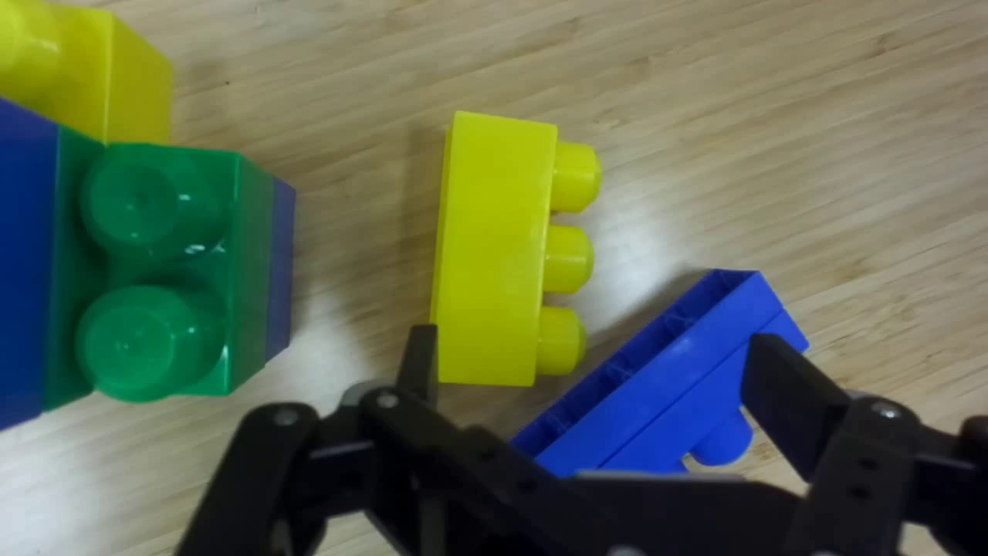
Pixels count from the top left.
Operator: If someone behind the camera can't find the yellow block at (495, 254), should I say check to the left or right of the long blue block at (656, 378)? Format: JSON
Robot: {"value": "left"}
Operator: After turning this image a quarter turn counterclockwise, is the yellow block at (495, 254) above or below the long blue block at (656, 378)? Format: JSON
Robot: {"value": "below"}
